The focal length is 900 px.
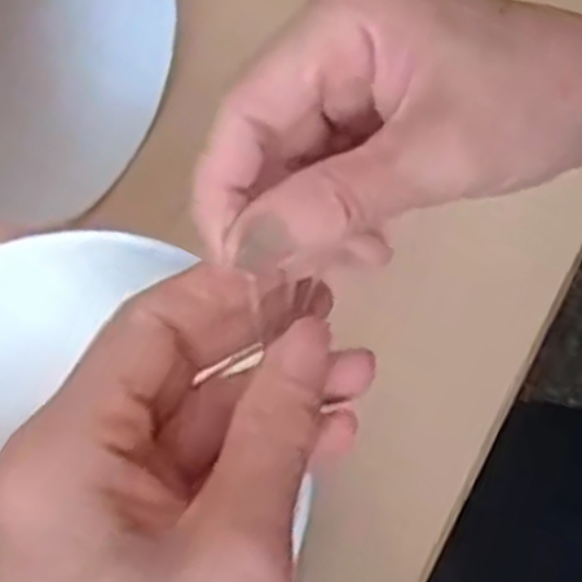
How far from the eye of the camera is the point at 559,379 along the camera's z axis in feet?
3.80

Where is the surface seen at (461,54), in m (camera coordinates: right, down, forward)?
(0.044, -0.062, 0.226)

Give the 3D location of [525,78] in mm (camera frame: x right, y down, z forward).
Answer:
(62, -56, 228)

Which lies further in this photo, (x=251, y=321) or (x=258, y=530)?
(x=251, y=321)

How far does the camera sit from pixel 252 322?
26.6cm

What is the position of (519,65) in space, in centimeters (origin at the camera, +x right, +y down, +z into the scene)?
(6.0, -5.9, 22.7)

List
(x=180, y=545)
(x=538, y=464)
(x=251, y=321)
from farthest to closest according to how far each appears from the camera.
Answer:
(x=538, y=464), (x=251, y=321), (x=180, y=545)

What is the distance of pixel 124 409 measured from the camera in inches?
9.00

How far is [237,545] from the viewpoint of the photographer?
21.3 centimetres

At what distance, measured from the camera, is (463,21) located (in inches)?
8.99

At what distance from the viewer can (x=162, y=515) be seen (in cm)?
22.5

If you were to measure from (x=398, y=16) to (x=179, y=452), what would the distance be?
132 mm

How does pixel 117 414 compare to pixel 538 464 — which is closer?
pixel 117 414

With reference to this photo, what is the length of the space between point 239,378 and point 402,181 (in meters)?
0.08

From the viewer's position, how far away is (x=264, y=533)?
215 millimetres

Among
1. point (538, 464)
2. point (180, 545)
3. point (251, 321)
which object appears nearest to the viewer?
point (180, 545)

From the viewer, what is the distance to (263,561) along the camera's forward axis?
0.21 m

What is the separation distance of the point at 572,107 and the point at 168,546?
148 millimetres

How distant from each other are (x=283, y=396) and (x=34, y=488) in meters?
0.06

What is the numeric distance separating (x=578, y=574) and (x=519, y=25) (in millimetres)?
332

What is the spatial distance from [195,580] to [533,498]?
0.32 meters

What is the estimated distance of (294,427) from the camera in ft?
0.77
